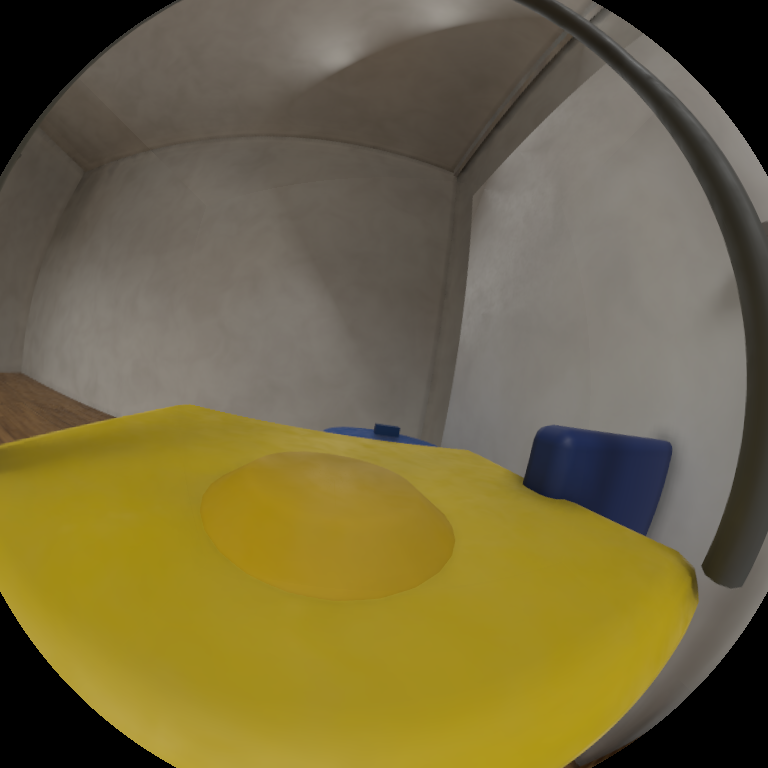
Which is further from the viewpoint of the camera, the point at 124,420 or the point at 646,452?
the point at 646,452

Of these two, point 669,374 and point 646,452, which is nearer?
point 646,452

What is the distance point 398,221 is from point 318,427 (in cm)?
216.1

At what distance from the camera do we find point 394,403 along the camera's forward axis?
7.771 feet

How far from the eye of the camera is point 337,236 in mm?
2213

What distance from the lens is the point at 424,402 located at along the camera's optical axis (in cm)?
242.6

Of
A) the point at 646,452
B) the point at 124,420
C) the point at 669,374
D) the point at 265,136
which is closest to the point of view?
the point at 124,420

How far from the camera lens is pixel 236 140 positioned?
1.883m

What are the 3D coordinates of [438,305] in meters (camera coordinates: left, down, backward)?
(-0.526, -0.758, -2.428)

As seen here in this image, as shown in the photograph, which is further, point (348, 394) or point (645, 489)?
point (348, 394)

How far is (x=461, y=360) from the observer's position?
132.1cm

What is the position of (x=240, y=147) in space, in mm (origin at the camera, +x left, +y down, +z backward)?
(1732, -2855, -1909)

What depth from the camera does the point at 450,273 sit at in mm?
2366

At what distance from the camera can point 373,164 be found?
2247 mm

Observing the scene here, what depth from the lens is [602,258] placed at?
499 mm

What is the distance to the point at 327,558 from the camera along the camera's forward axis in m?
0.083

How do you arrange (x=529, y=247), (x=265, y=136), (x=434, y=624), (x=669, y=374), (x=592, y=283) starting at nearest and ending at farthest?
1. (x=434, y=624)
2. (x=669, y=374)
3. (x=592, y=283)
4. (x=529, y=247)
5. (x=265, y=136)

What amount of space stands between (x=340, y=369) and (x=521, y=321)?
1.655 metres

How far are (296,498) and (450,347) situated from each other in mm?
2146

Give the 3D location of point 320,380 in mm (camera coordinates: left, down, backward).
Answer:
(550, -30, -2232)

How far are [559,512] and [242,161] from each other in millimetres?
3662

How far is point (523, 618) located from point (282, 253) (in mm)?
2631

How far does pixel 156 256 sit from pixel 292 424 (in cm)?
238.4
